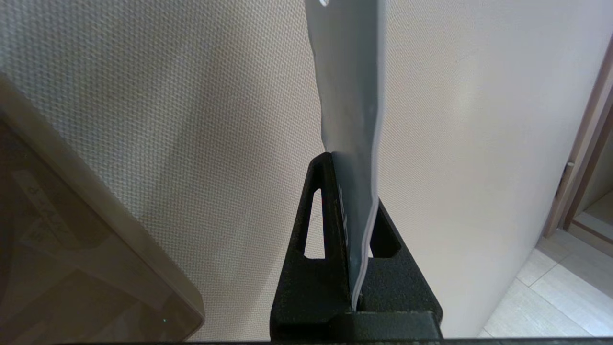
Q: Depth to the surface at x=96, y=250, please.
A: 11.0 cm
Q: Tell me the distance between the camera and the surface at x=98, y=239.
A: 11.0 cm
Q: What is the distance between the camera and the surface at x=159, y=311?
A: 13.2 cm
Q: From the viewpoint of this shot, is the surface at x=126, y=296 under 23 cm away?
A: Yes
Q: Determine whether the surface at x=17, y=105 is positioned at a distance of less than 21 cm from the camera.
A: Yes
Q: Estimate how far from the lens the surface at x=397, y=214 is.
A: 28.3 cm
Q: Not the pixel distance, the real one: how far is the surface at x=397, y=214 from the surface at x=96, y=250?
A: 23.4 cm
